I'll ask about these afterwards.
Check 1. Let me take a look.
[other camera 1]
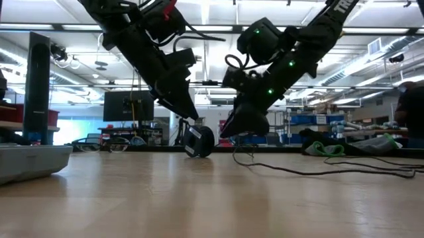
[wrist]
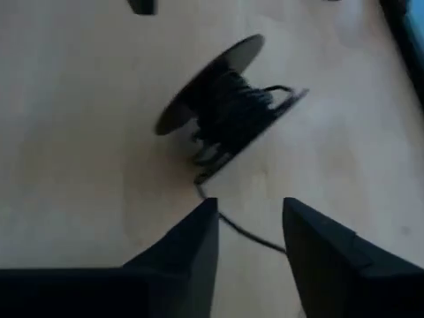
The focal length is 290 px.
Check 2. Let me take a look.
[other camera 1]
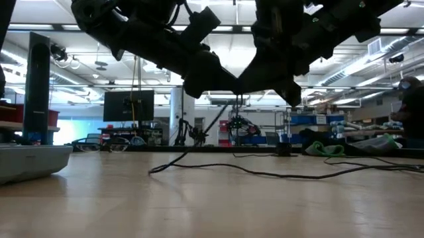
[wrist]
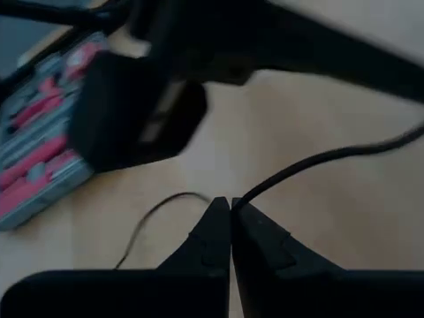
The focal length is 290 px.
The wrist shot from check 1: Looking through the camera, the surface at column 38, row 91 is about 14.0 cm away.
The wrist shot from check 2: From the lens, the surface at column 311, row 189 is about 20.3 cm away.
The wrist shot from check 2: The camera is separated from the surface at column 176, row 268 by 5.7 cm.
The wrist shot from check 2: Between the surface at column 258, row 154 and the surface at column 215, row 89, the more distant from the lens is the surface at column 215, row 89.
